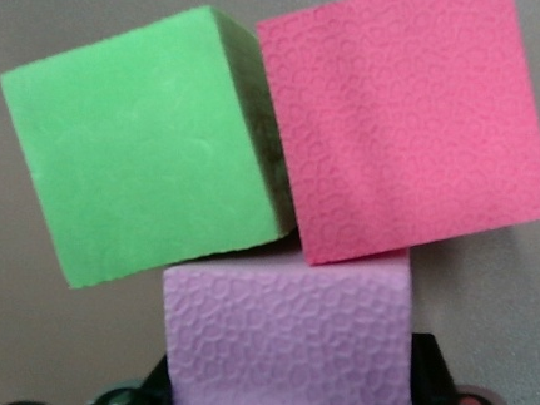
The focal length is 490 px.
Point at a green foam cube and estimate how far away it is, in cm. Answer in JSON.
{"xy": [147, 126], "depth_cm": 12.1}
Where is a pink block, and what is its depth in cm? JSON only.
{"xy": [402, 90], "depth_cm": 11.3}
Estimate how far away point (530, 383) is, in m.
0.171
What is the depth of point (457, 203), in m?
0.113
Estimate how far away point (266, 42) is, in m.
0.117
